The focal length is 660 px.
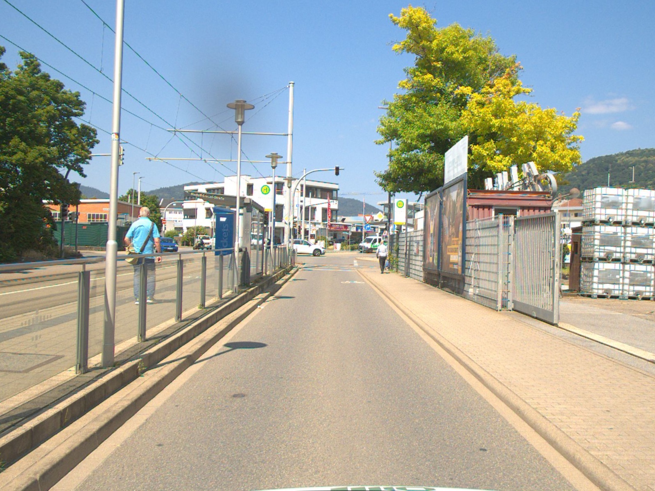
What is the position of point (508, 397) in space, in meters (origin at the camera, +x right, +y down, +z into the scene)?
(1.82, 1.46, 6.61)

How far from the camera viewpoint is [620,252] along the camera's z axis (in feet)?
68.7

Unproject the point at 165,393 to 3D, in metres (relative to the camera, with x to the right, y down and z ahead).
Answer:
(-1.68, 1.46, 6.93)

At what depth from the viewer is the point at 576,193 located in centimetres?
2160

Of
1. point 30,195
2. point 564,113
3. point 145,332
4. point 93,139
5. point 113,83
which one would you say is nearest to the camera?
point 113,83

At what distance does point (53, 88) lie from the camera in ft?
127

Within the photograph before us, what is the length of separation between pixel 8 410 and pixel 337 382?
11.4 feet

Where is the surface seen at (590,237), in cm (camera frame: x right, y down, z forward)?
(863, -23, 2143)

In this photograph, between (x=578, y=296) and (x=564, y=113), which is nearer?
(x=578, y=296)

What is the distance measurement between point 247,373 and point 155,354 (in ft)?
3.64

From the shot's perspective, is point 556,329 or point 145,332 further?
point 556,329

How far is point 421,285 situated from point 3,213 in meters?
23.0

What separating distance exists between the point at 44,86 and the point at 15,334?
1322 inches

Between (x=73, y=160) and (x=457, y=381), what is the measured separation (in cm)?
4004

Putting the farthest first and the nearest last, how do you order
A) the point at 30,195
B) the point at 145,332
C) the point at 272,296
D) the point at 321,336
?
the point at 30,195 > the point at 272,296 > the point at 321,336 > the point at 145,332

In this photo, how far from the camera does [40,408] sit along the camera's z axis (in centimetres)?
507

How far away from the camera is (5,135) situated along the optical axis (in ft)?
116

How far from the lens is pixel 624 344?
9.93 m

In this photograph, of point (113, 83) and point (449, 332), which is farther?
point (449, 332)

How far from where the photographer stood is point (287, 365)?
8.48 metres

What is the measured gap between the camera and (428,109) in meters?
34.0

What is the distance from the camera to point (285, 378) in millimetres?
7660

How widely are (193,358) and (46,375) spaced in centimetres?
244
